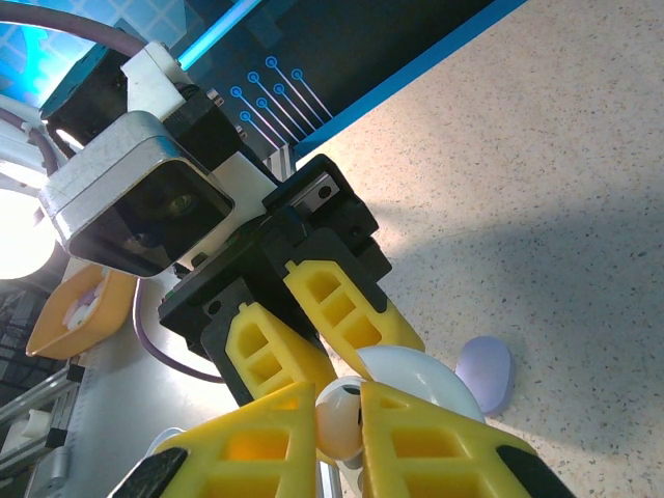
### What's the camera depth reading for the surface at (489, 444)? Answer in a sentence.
The distance between the lens and the surface at (489, 444) is 63 mm.

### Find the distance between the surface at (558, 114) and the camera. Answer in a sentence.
The photo places the surface at (558, 114) at a depth of 414 mm.

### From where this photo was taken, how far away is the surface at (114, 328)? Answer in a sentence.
The z-distance from the camera to the surface at (114, 328) is 725 mm.

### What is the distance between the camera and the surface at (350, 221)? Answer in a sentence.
The z-distance from the camera to the surface at (350, 221) is 183 mm.

